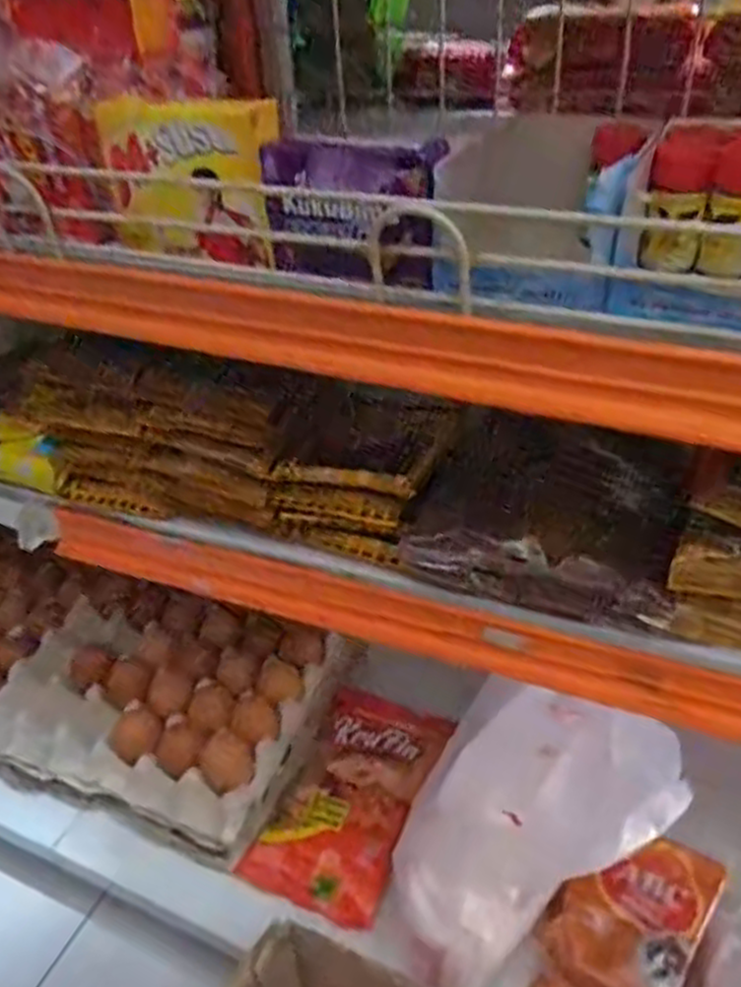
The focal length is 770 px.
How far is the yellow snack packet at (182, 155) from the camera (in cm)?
38.5
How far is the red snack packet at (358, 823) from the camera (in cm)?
69.5
